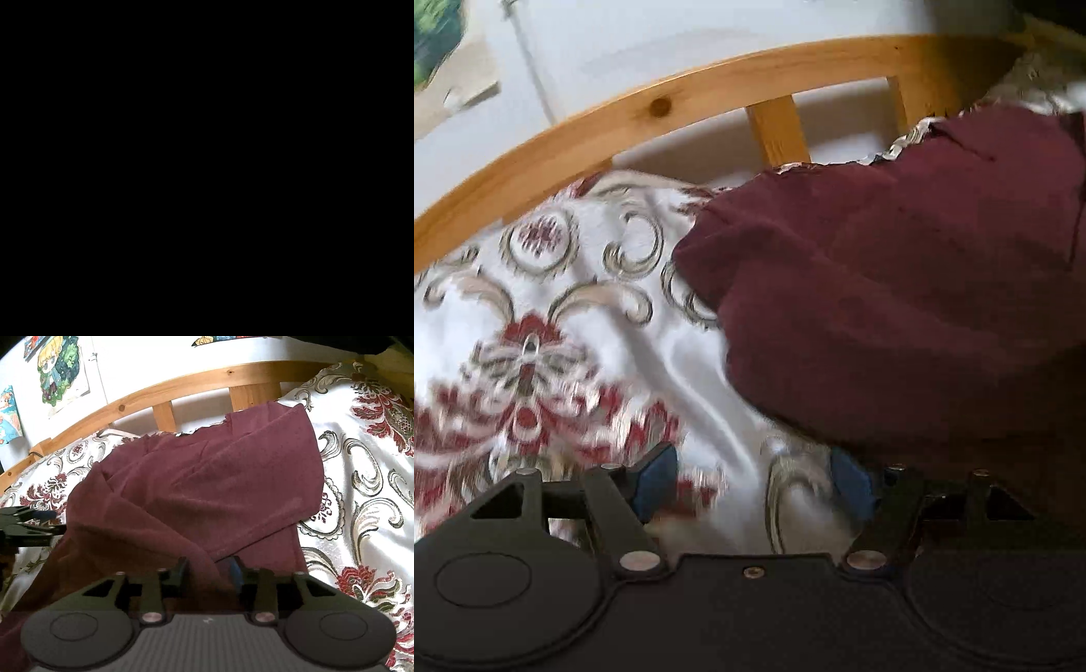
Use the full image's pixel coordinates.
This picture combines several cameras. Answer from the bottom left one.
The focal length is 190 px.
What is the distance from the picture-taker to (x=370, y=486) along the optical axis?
0.135 m

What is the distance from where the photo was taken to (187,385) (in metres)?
0.366

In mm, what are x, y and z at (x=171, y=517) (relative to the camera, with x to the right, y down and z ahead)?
(-41, 3, 206)

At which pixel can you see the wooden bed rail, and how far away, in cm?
(181, 385), 36.7 cm

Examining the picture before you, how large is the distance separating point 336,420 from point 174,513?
0.792 feet

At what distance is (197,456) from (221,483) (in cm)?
7.7

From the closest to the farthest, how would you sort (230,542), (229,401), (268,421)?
(230,542)
(268,421)
(229,401)

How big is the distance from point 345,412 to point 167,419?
388 mm

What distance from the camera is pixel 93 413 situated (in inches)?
16.44

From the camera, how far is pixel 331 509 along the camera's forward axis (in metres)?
0.166

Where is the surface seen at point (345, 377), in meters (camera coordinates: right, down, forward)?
(0.228, -0.230, 0.195)

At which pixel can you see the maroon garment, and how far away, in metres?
(197, 491), 0.213 metres

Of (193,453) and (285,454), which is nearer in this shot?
(285,454)

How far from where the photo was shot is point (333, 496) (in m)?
0.169

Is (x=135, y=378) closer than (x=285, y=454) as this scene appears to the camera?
No

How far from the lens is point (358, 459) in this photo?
150 mm

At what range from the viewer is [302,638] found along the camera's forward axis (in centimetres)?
4.3

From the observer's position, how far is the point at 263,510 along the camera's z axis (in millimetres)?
176

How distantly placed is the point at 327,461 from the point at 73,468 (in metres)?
0.528
